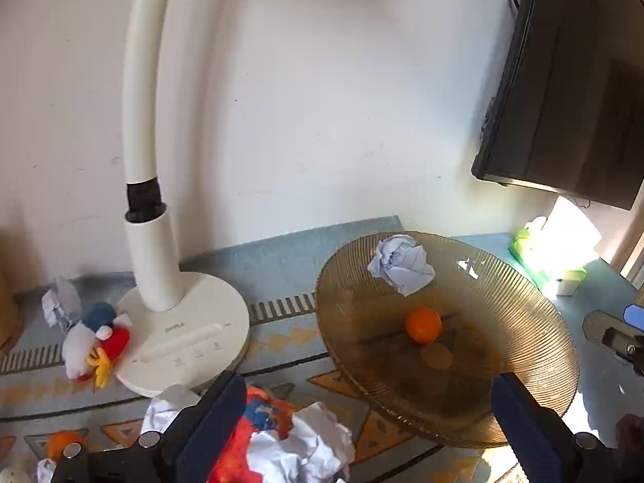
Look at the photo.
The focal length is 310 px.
<question>2 centimeters of clearance, enough for the orange near (424, 326)? Write 1 for yes and 0 for no.</question>
<answer>0</answer>
<question>How far is the dark monitor near (574, 116) from where the picture was taken, in centimeters?</question>
<answer>Around 35.3 centimeters.</answer>
<question>What's the depth to the orange near (424, 326), in centimeters?</question>
<answer>32.1 centimeters from the camera.</answer>
